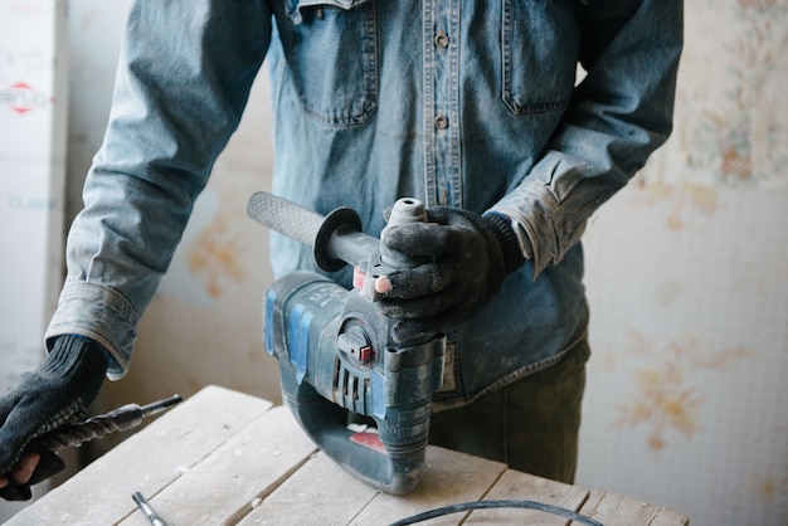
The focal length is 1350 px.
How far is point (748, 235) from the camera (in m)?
2.19
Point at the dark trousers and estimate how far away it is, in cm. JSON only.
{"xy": [524, 420], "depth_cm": 170.2}
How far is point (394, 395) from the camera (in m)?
1.41
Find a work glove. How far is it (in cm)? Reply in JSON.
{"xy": [446, 269], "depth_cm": 138.4}
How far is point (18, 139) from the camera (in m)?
2.22
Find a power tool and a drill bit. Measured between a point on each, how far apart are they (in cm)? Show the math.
Power tool: pixel (350, 347), depth ≈ 141.7 cm
Drill bit: pixel (103, 424), depth ≈ 141.3 cm
Difference across the image ≈ 27.0 cm
Depth difference = 141.7 - 141.3 = 0.4 cm
Straight-line distance = sqrt(difference across the image^2 + depth difference^2) = sqrt(27.0^2 + 0.4^2) = 27.0 cm
